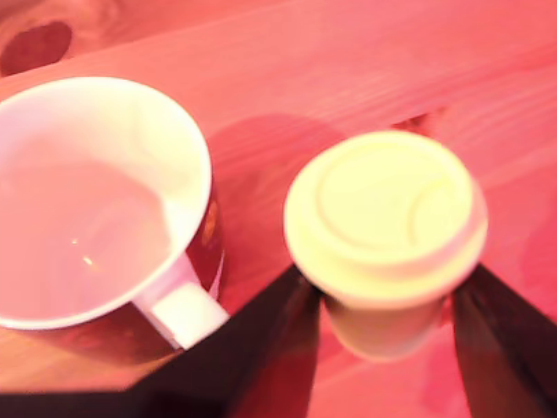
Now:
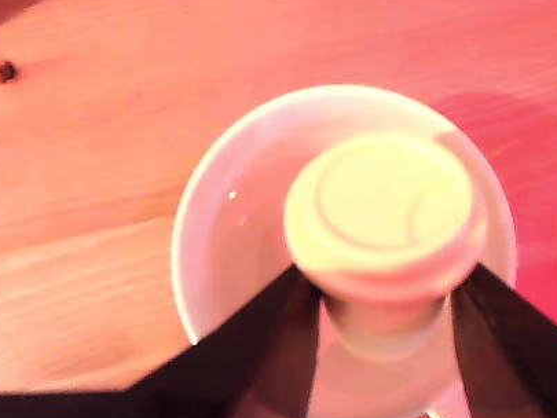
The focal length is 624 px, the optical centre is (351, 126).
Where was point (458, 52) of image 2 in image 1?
[250, 95]
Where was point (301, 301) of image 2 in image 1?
on the gripper
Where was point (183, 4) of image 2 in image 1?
[11, 91]
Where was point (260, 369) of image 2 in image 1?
on the gripper
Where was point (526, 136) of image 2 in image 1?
[310, 151]
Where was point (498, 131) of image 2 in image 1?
[287, 151]
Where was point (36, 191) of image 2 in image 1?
out of view
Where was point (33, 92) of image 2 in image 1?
out of view
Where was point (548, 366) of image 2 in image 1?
on the gripper
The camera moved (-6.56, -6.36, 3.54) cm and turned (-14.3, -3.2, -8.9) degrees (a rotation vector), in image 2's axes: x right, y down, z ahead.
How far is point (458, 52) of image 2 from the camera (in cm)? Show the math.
Match in image 1: (250, 95)
Lens distortion: small
Corrected for the turn = (250, 95) rotated by (14.3, 3.2, 8.9) degrees = (300, -79)
Disparity in x = 300 - 458 = -158 px
Pixels from centre = 300 - 351 = -51 px
Depth = (focal length * move right - pixels from centre * move ahead) / disparity = (624 * (-6.56) - (-51) * 3.54) / (-158) = (-4093.44 - (-180.54)) / (-158) = -3912.9 / (-158) = 24.8 cm
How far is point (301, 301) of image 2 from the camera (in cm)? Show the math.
Match in image 1: it moves with the camera, so can't triangulate
Depth: about 11.0 cm
